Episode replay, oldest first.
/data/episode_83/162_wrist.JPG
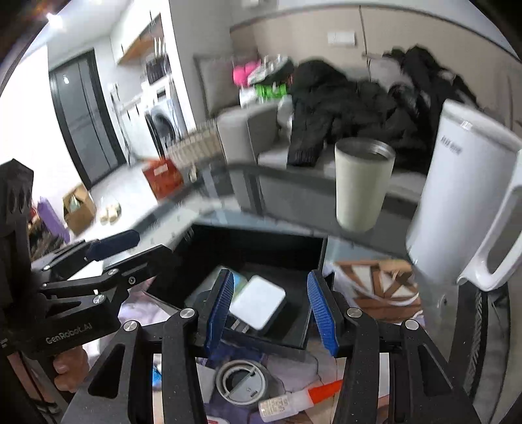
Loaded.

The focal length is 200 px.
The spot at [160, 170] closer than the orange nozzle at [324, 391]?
No.
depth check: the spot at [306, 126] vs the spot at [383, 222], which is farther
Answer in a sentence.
The spot at [306, 126] is deeper.
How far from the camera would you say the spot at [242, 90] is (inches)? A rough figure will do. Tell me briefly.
Roughly 42 inches.
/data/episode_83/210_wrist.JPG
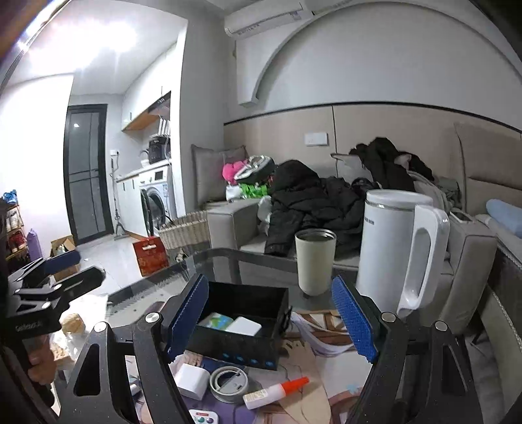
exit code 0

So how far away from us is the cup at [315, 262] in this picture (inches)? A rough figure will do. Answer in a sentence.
The camera is 15 inches from the cup at [315, 262].
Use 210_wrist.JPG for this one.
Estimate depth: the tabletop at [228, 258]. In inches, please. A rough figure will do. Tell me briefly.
Roughly 27 inches from the viewpoint.
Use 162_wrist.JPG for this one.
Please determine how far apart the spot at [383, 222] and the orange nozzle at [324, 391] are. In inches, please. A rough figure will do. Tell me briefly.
11 inches or so.
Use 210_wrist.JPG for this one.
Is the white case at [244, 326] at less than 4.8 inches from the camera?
No.
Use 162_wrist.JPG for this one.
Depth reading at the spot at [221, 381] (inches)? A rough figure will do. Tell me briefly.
6 inches or so.
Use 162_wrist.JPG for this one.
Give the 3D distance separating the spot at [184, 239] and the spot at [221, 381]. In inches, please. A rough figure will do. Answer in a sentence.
My estimate is 7 inches.
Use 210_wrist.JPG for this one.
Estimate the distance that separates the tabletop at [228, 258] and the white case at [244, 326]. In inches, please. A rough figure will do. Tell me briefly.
Roughly 16 inches in a straight line.
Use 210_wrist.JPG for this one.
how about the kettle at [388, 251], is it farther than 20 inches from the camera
No.
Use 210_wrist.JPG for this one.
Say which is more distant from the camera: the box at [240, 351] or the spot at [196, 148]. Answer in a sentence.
The spot at [196, 148] sits farther back.
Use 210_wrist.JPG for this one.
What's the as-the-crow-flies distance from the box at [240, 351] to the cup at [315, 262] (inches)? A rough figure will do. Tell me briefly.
Around 9 inches, point to point.
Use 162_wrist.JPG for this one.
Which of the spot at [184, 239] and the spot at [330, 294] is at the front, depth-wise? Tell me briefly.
The spot at [330, 294], I think.
